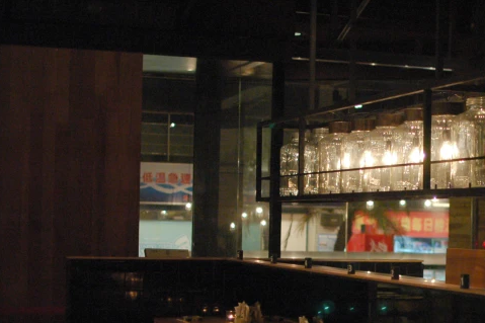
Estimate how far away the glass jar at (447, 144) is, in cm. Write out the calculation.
Edges: (448, 101), (442, 189)
True size ≈ 37.6 cm
Apparent size = sqrt((448 - 442)^2 + (189 - 101)^2) = 88 px
Focal length ≈ 910 px
Depth = focal length * true size / apparent size = 910 * 37.6 / 88 = 388.8 cm
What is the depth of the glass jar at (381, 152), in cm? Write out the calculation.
Edges: (383, 112), (383, 191)
True size ≈ 37.5 cm
Apparent size = 191 - 112 = 79 px
Depth = focal length * true size / apparent size = 910 * 37.5 / 79 = 432.0 cm
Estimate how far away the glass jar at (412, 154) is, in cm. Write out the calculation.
Edges: (412, 107), (412, 189)
True size ≈ 37.2 cm
Apparent size = 189 - 107 = 82 px
Depth = focal length * true size / apparent size = 910 * 37.2 / 82 = 412.8 cm
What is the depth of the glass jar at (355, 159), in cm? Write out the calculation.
Edges: (359, 117), (354, 192)
True size ≈ 37.6 cm
Apparent size = sqrt((359 - 354)^2 + (192 - 117)^2) = 75 px
Depth = focal length * true size / apparent size = 910 * 37.6 / 75 = 456.2 cm
